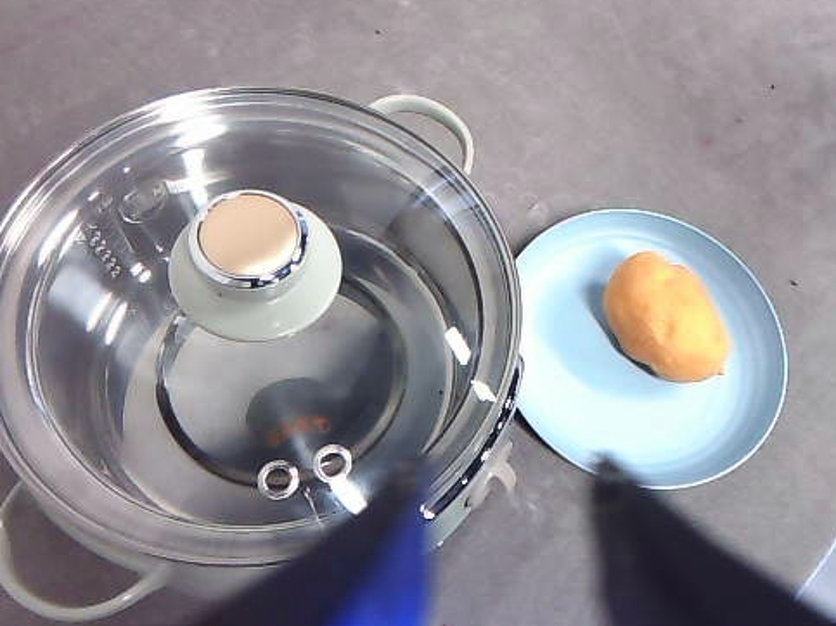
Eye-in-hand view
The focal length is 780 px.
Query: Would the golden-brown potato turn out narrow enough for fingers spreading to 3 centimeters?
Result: No
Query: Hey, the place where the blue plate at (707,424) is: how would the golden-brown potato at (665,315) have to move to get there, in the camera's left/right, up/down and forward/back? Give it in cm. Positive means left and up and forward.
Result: [-3.2, -7.3, +2.5]
